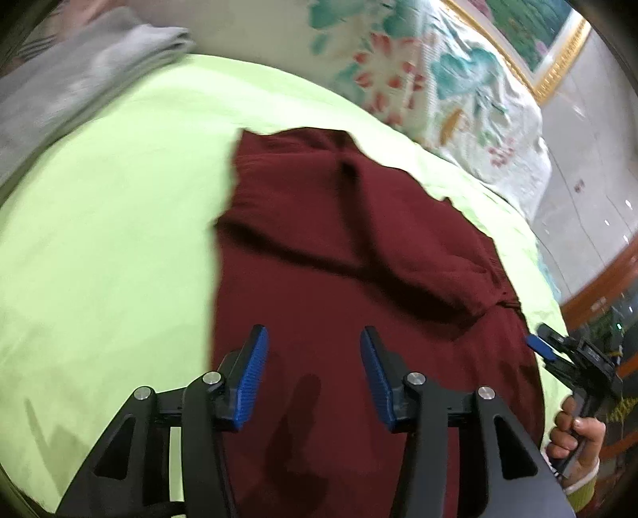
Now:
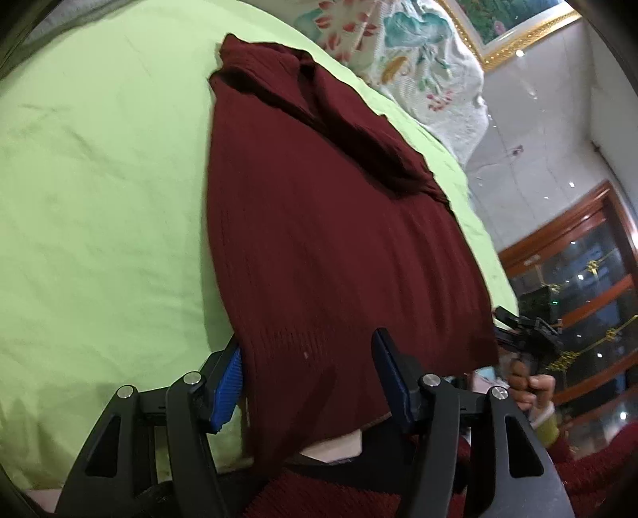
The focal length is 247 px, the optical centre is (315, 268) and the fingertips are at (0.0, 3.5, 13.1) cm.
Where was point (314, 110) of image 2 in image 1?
[358, 250]
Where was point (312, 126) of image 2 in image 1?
[356, 277]
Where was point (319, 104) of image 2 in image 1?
[366, 237]
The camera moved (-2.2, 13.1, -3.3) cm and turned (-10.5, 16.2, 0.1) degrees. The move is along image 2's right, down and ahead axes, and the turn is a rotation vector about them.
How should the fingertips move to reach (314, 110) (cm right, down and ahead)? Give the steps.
In image 1: (358, 250)
Lens distortion: too large to triangulate
Estimated depth ≈ 24.6 cm
Right of the camera ≈ -0.1 cm
Down from the camera ≈ -18.5 cm
Offset = (right, down, depth) - fingertips = (-0.1, -18.5, 24.6) - (0.0, 3.5, 13.1) = (-0.1, -22.0, 11.5) cm
Is that point where the fingertips would close? no
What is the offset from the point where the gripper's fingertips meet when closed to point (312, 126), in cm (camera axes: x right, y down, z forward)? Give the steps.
In image 1: (356, 277)
Lens distortion: too large to triangulate
Estimated depth ≈ 24.4 cm
Right of the camera ≈ -0.3 cm
Down from the camera ≈ -15.9 cm
Offset = (right, down, depth) - fingertips = (-0.3, -15.9, 24.4) - (0.0, 3.5, 13.1) = (-0.3, -19.4, 11.3) cm
Is that point where the fingertips would close? no
